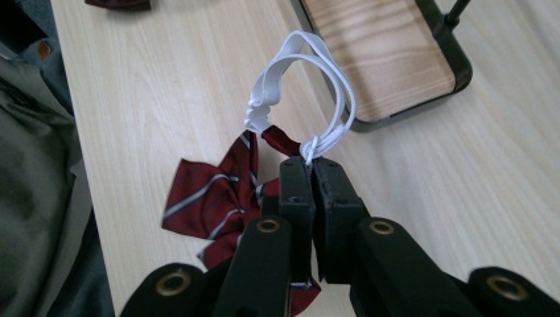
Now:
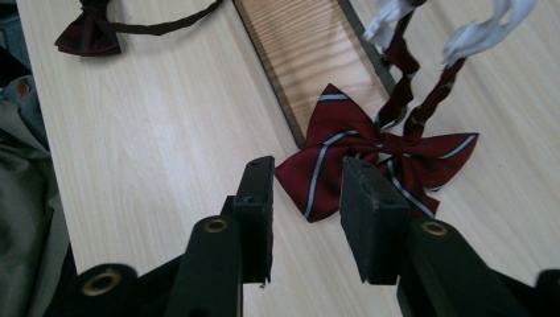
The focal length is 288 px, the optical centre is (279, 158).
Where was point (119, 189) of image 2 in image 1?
[146, 154]
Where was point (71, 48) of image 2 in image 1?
[98, 0]
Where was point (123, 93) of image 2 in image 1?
[152, 52]
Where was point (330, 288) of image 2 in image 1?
hidden
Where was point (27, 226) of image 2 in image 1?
[47, 192]
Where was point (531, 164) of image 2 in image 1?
out of view
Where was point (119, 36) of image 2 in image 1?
out of view
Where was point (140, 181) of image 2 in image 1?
[169, 147]
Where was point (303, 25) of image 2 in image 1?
out of view
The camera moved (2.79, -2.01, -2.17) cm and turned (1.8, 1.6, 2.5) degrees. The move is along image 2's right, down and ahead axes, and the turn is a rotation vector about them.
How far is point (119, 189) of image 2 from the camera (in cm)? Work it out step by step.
In image 1: (146, 154)
Lens distortion: small
With the camera's turn undone = (146, 154) rotated by (-1.8, -1.6, -2.5) degrees = (136, 169)
Shift in y = 169 - 189 = -20 px
Pixels from centre = 169 - 158 = 11 px
Depth = (focal length * move down - pixels from centre * move ahead) / shift = (288 * (-2.01) - 11 * (-2.17)) / (-20) = (-578.88 - (-23.87)) / (-20) = -555.01 / (-20) = 27.8 cm
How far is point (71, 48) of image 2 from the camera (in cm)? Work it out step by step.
In image 1: (98, 0)
Lens distortion: small
With the camera's turn undone = (98, 0) rotated by (-1.8, -1.6, -2.5) degrees = (83, 17)
Shift in y = 17 - 48 = -31 px
Pixels from centre = 17 - 158 = -141 px
Depth = (focal length * move down - pixels from centre * move ahead) / shift = (288 * (-2.01) - (-141) * (-2.17)) / (-31) = (-578.88 - 305.97) / (-31) = -884.85 / (-31) = 28.5 cm
